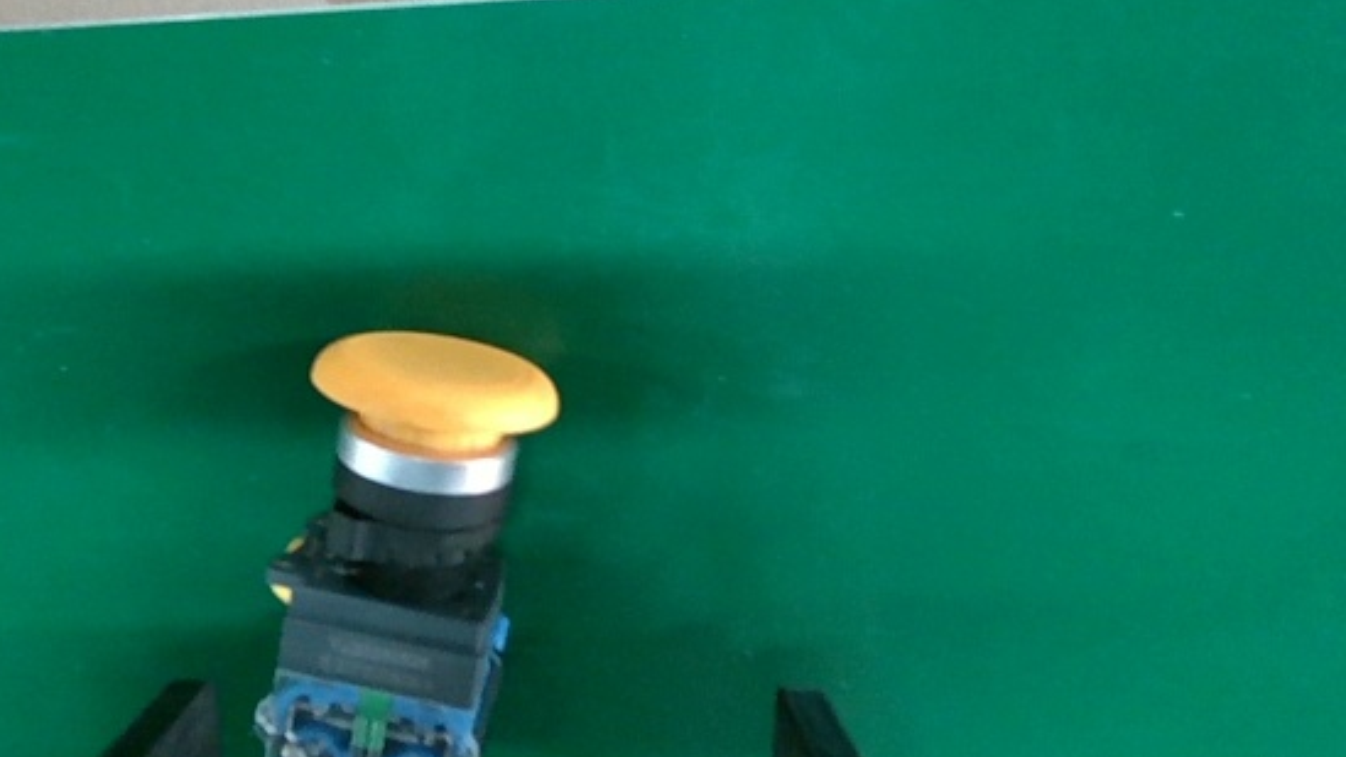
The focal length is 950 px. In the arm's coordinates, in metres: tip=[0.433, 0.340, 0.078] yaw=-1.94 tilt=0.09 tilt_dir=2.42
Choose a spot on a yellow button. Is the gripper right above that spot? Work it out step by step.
Yellow button: pixel (449, 398)
Where the gripper would land: (508, 691)
Error right in the picture: about -0.006 m
Error up in the picture: about 0.059 m
Picture right, in the arm's axes = (cos(yaw), sin(yaw)) = (cos(-1.94), sin(-1.94)) = (-0.361, -0.933)
Picture up, in the arm's axes = (-sin(yaw), cos(yaw)) = (0.933, -0.361)
Move = error right * picture right + error up * picture up = -0.006 * (-0.361, -0.933) + 0.059 * (0.933, -0.361) = (0.057, -0.016) m
New position = tip + move = (0.433, 0.340) + (0.057, -0.016) = (0.490, 0.324) m
Length of the move = sqrt(0.057^2 + (-0.016)^2) = 0.059 m
Lined up (within 0.02 m)? 0.059 >= 0.02, so no
